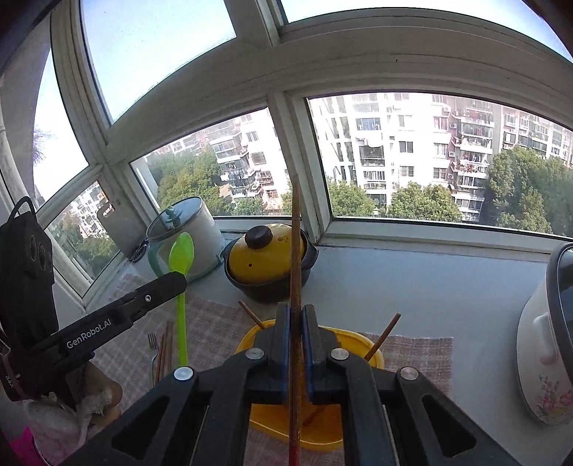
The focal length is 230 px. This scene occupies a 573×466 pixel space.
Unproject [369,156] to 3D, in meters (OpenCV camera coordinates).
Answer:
(0.159, -0.149, 0.402)

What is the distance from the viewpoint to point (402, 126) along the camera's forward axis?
335 millimetres

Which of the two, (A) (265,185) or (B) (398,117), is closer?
(B) (398,117)

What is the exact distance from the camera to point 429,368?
23.6 cm

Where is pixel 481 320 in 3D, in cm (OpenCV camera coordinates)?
(32.9, 14.0, 25.5)

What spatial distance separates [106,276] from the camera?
0.67 meters

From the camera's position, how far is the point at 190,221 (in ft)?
1.53

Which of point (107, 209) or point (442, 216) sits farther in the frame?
point (107, 209)

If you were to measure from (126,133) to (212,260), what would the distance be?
473mm

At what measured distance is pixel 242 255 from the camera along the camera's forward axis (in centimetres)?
40.2

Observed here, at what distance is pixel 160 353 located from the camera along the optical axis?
0.38m

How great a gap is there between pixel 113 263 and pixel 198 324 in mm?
591

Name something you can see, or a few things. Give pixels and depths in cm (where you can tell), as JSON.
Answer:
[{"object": "white flowered rice cooker", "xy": [556, 363]}, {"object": "brown wooden chopstick", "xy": [295, 244]}, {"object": "spoon", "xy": [180, 253], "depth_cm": 18.3}]

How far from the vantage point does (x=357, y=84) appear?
28.6 cm

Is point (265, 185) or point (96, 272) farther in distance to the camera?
point (96, 272)

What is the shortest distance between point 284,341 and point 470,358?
342mm

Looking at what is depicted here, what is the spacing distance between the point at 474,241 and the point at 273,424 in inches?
19.28

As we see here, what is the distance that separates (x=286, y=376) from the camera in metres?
0.07
